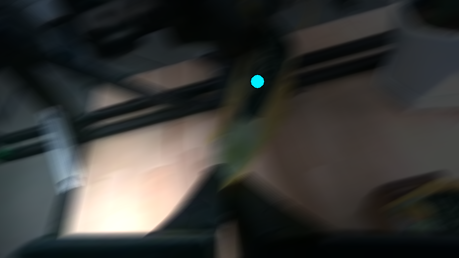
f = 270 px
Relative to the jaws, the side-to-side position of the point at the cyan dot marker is 0.4 inches right.
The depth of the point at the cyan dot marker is 3.9 inches.
